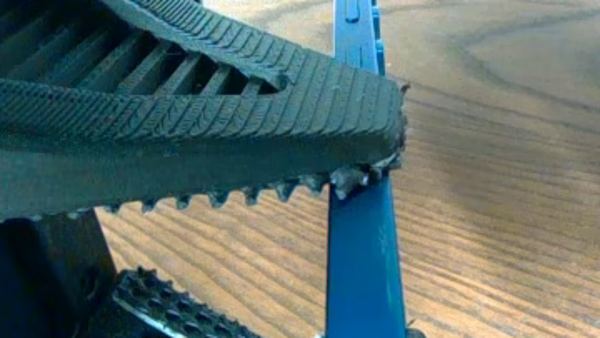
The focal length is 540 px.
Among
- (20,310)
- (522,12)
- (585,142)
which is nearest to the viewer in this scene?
(20,310)

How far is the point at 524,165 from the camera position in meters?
0.304

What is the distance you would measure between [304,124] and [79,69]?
33 millimetres

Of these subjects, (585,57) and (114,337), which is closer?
(114,337)

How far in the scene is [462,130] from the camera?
33.6cm

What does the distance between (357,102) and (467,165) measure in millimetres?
276

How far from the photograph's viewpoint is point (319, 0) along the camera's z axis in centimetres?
46.5

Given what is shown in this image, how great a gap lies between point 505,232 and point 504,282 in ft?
0.094

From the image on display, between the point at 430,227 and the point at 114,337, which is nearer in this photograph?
the point at 114,337

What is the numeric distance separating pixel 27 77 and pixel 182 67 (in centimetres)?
2.0

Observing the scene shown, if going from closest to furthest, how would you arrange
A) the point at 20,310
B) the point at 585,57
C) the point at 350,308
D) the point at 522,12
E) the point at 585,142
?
the point at 350,308 < the point at 20,310 < the point at 585,142 < the point at 585,57 < the point at 522,12

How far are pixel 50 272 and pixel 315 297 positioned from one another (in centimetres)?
22.5

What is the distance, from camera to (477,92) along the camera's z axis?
0.344 meters

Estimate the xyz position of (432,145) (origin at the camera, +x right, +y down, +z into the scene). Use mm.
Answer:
(85, -15, 341)

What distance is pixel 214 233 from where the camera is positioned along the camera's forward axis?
1.311ft

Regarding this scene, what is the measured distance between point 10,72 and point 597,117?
30.4 centimetres

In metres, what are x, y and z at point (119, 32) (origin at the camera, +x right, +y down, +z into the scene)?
(-0.025, -0.019, 0.078)

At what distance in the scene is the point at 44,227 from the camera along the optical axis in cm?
12.0

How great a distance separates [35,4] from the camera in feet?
0.269

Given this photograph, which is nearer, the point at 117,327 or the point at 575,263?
the point at 117,327

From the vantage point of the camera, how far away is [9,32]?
79mm

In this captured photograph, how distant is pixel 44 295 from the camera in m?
0.127

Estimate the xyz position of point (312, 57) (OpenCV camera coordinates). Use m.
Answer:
(0.002, -0.014, 0.071)
